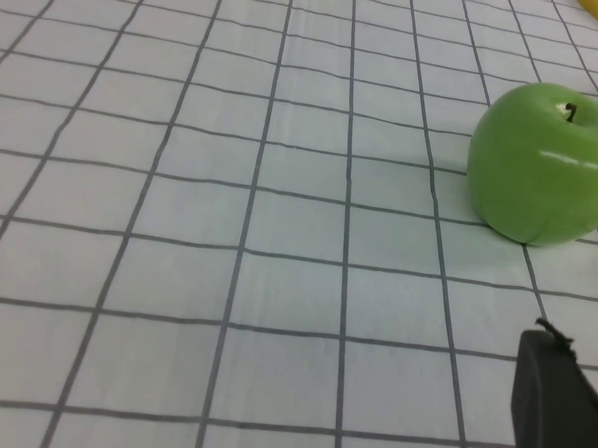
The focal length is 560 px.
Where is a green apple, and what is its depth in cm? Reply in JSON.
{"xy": [550, 163], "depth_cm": 25.4}
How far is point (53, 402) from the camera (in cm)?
19.2
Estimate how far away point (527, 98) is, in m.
0.269
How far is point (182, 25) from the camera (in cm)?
36.7
